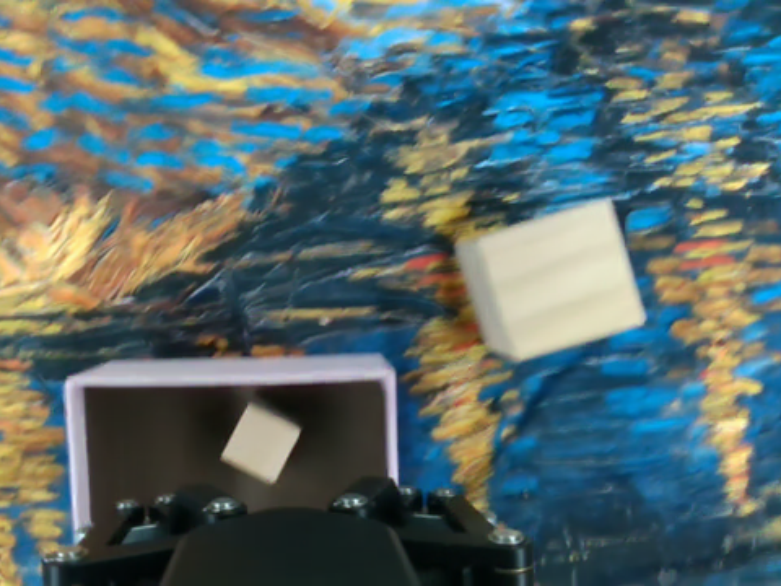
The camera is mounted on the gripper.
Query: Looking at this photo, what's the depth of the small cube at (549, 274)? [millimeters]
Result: 334 mm
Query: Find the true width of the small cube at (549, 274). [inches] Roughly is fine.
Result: 3 in
